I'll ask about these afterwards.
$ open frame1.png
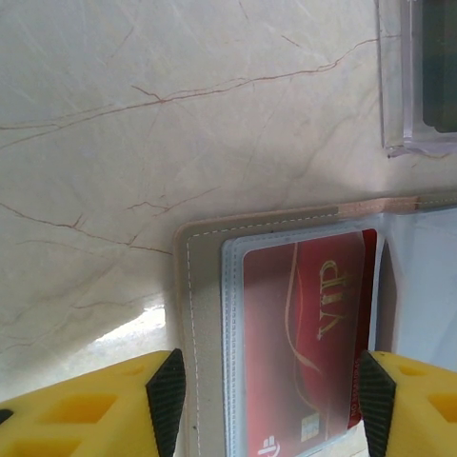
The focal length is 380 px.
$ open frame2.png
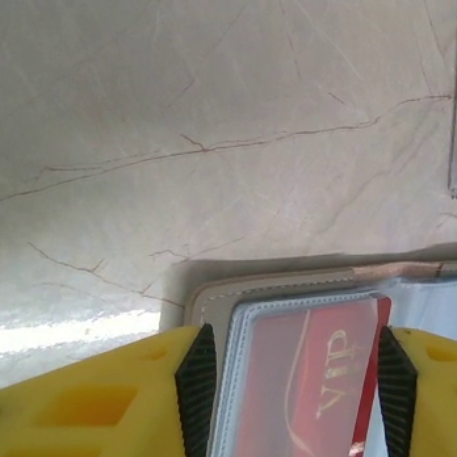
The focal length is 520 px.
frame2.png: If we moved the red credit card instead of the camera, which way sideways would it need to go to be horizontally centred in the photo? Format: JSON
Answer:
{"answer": "left"}
